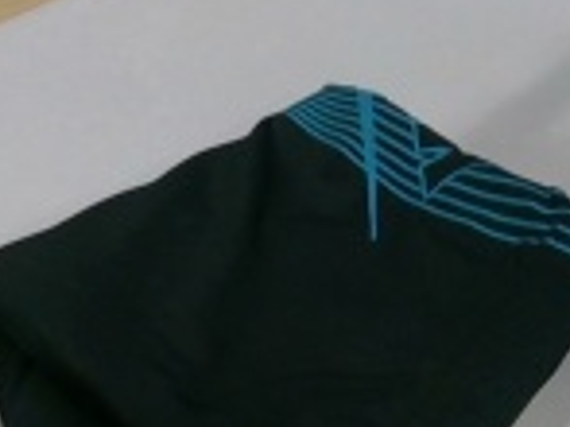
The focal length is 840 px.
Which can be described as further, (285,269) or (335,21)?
(335,21)

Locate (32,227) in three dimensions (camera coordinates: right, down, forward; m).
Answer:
(-0.100, 0.006, 0.330)

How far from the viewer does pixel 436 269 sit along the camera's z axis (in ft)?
0.984

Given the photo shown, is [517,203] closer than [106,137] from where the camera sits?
Yes

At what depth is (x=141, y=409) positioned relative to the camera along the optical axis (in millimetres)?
228

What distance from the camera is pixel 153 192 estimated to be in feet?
1.038

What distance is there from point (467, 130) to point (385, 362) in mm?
175

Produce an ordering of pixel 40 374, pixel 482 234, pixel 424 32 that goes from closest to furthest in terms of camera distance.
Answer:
pixel 40 374, pixel 482 234, pixel 424 32

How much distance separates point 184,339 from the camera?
10.00 inches

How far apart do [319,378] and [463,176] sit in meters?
0.116

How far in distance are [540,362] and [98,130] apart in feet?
0.719

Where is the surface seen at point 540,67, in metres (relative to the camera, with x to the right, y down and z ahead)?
(0.131, -0.074, 0.450)

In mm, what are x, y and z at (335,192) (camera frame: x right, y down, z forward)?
(19, -8, 330)

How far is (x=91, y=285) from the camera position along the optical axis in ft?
0.876

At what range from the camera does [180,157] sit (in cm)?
37.2

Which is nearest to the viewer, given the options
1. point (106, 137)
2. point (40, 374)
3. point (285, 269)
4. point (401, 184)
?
point (40, 374)

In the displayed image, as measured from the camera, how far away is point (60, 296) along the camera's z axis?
0.260 meters

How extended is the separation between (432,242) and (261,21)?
0.669 feet

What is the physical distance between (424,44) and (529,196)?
16.7cm

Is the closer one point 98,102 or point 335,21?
point 98,102

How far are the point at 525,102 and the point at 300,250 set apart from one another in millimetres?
179

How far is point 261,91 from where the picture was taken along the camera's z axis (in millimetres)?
415

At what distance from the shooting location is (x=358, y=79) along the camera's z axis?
429mm
